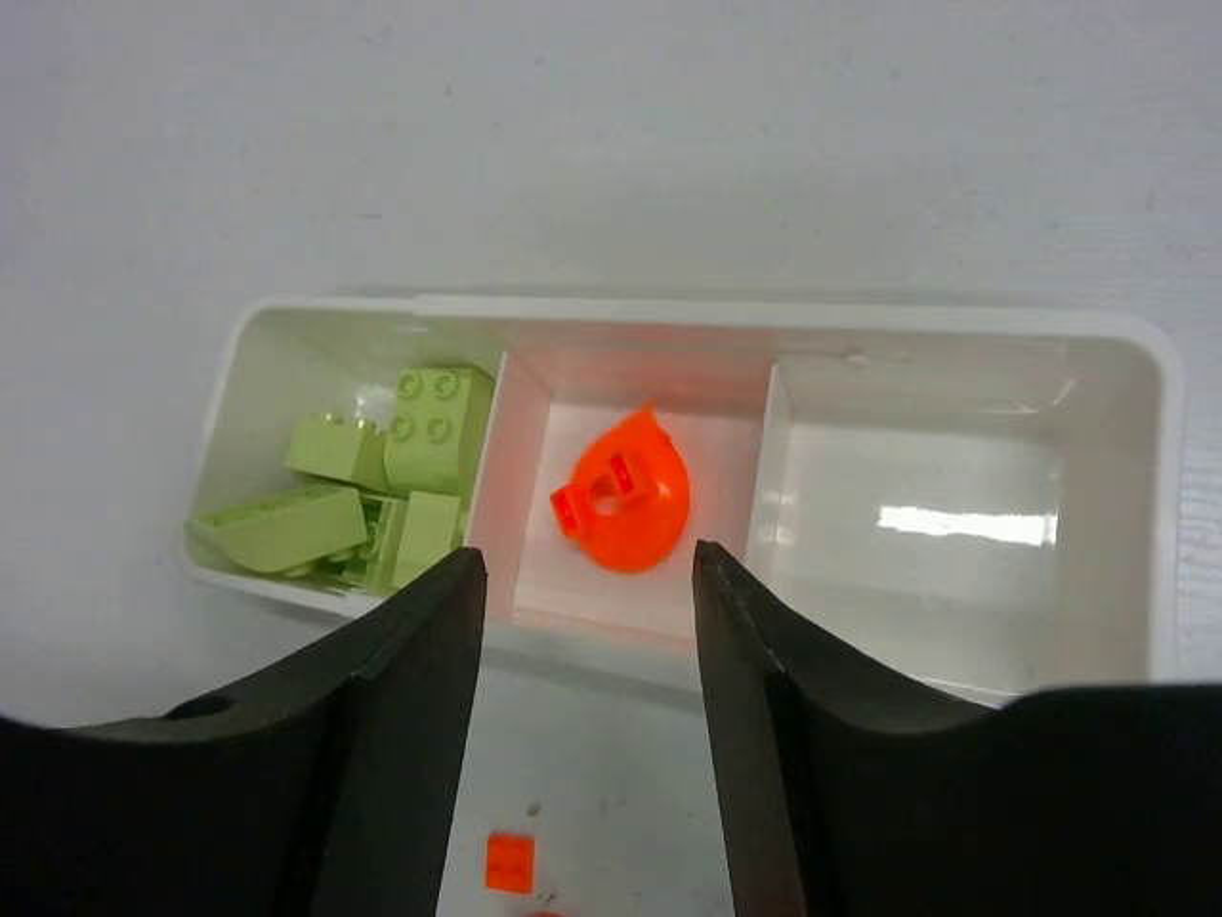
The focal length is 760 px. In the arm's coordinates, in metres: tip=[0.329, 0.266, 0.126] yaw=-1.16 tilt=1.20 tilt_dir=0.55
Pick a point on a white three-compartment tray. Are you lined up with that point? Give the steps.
White three-compartment tray: pixel (948, 482)
Going straight down, the gripper lands at: (711, 614)
Offset right in the picture ≈ 0.075 m
Offset up in the picture ≈ 0.034 m
Picture right, in the arm's axes = (cos(yaw), sin(yaw)) = (cos(-1.16), sin(-1.16)) = (0.399, -0.917)
Picture up, in the arm's axes = (-sin(yaw), cos(yaw)) = (0.917, 0.399)
Move = offset right * picture right + offset up * picture up = 0.075 * (0.399, -0.917) + 0.034 * (0.917, 0.399) = (0.061, -0.055) m
New position = tip + move = (0.329, 0.266) + (0.061, -0.055) = (0.390, 0.211) m
Distance to move = sqrt(0.061^2 + (-0.055)^2) = 0.082 m
Lined up (within 0.02 m)? 0.082 >= 0.02, so no
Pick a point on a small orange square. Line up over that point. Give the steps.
Small orange square: pixel (510, 851)
Going straight down, the gripper lands at: (711, 614)
Offset right in the picture ≈ -0.072 m
Offset up in the picture ≈ -0.072 m
Picture right, in the arm's axes = (cos(yaw), sin(yaw)) = (cos(-1.16), sin(-1.16)) = (0.399, -0.917)
Picture up, in the arm's axes = (-sin(yaw), cos(yaw)) = (0.917, 0.399)
Move = offset right * picture right + offset up * picture up = -0.072 * (0.399, -0.917) + (-0.072) * (0.917, 0.399) = (-0.095, 0.037) m
New position = tip + move = (0.329, 0.266) + (-0.095, 0.037) = (0.234, 0.303) m
Distance to move = sqrt((-0.095)^2 + 0.037^2) = 0.102 m
Lined up already (within 0.02 m)? 0.102 >= 0.02, so no
